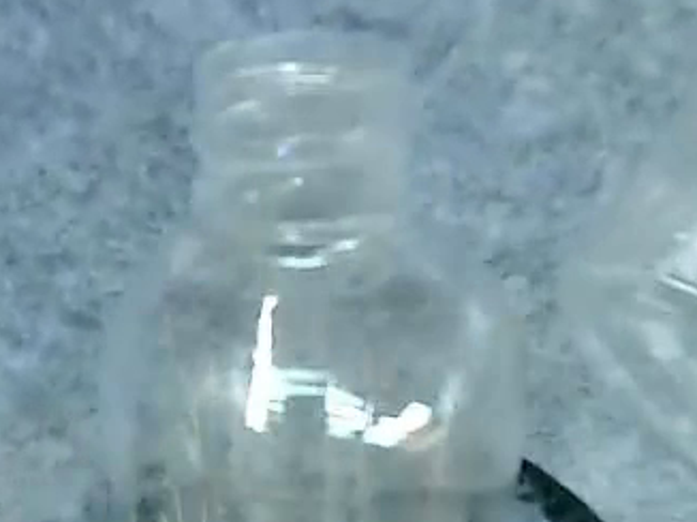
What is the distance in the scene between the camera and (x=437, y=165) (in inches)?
4.08

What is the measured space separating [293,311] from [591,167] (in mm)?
34

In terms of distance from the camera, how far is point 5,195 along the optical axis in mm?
106

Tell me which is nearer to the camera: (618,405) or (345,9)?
(345,9)

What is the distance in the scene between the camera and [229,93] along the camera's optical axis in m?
0.099

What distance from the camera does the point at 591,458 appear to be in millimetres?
122

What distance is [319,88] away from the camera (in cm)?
9.8

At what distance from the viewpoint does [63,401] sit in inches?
4.68

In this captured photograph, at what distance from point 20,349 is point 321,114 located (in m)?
0.049

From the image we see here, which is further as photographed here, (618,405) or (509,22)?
(618,405)

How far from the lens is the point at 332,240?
0.104 meters

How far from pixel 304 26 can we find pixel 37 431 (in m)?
0.062

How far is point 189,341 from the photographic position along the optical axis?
4.16 inches

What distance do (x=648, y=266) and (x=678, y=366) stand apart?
0.014 m

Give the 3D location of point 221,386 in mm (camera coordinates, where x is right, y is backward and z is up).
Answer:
(-14, -106, -14)

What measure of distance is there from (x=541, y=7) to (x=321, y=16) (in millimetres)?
21

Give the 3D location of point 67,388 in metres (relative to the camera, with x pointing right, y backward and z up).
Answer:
(-0.035, -0.118, -0.016)

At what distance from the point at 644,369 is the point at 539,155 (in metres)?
0.030

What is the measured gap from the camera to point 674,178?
0.345 ft

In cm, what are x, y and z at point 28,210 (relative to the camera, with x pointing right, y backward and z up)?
(-3.6, -10.7, 0.6)
